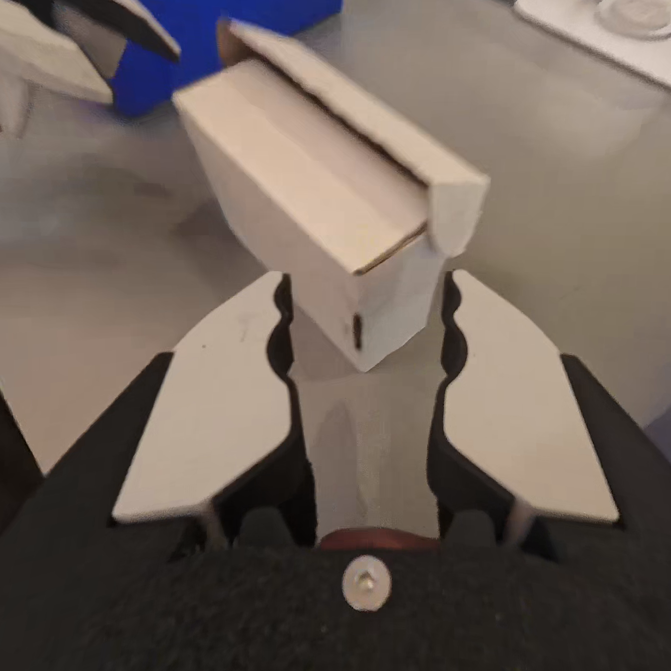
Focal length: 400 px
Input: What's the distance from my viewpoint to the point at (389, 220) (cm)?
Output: 15.9 cm
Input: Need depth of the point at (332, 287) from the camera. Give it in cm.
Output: 18.0 cm
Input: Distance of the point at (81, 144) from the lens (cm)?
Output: 35.6 cm
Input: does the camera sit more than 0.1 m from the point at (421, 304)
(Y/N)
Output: Y
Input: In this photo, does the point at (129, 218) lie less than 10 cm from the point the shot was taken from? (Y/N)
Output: N
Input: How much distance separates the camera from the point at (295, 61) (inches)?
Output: 7.3 in
